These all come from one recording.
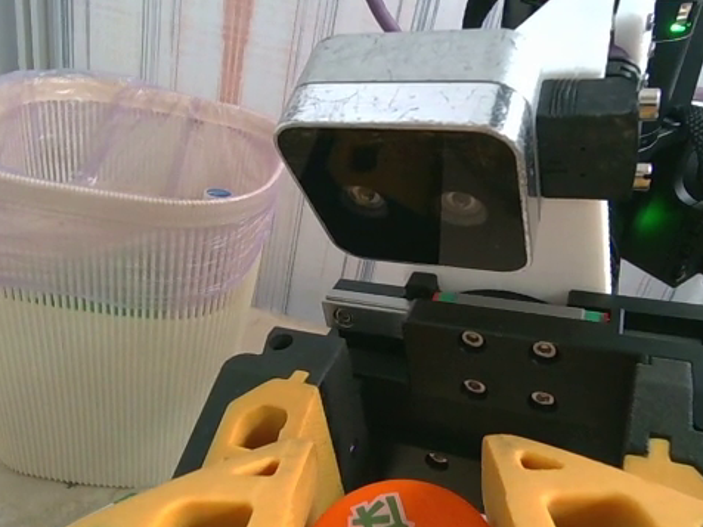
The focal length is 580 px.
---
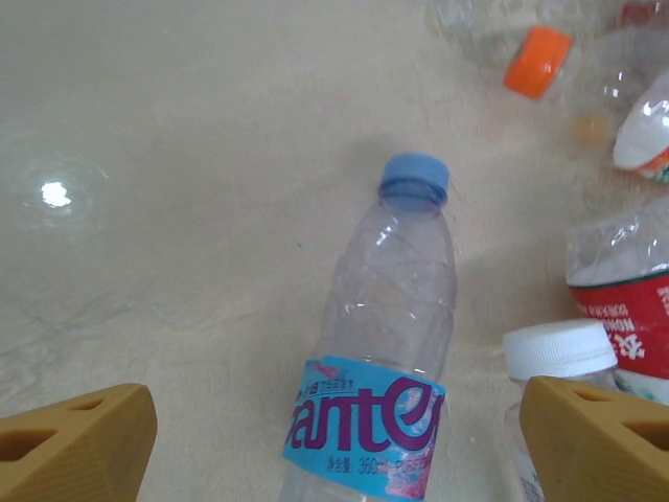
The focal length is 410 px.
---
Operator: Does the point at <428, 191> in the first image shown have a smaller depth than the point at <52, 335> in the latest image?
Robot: Yes.
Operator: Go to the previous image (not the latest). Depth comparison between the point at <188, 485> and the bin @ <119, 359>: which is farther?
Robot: The bin @ <119, 359>.
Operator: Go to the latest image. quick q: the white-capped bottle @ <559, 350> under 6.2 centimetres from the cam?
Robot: No.
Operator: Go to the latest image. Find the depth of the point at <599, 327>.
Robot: 15.7 centimetres.
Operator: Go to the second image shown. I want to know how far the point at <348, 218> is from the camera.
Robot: 21.4 centimetres.
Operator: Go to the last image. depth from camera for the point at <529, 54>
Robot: 18.7 centimetres.
